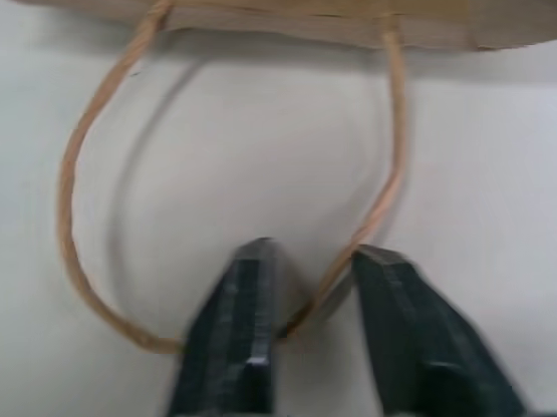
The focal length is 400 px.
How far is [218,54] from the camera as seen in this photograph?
0.131 metres

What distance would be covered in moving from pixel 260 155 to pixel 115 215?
44 mm

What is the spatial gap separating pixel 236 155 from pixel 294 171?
18 millimetres

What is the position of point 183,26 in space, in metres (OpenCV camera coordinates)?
(-0.029, -0.056, 0.122)

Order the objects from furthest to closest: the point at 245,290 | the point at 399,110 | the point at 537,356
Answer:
the point at 399,110, the point at 537,356, the point at 245,290

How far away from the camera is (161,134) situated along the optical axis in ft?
0.392

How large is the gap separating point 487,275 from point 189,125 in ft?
0.309

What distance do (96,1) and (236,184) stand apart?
2.63 inches

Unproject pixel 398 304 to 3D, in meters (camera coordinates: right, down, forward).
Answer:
(0.022, 0.017, 0.071)

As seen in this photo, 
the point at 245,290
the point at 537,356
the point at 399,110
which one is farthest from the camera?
the point at 399,110

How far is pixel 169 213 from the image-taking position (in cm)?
11.0

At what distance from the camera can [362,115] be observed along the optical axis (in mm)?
123

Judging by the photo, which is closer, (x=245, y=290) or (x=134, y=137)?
(x=245, y=290)

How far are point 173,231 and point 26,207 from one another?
0.038 m

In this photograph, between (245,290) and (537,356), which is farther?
(537,356)

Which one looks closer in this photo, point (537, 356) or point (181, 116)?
point (537, 356)

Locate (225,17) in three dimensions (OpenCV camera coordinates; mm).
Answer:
(-16, -57, 117)

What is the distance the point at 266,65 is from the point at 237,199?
0.049 meters

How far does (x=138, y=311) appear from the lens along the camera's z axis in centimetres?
10.0

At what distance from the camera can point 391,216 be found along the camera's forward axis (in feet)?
0.358

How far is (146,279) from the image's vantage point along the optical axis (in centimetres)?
10.3

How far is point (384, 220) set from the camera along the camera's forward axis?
0.109 meters

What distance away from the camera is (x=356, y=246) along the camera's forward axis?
105 millimetres
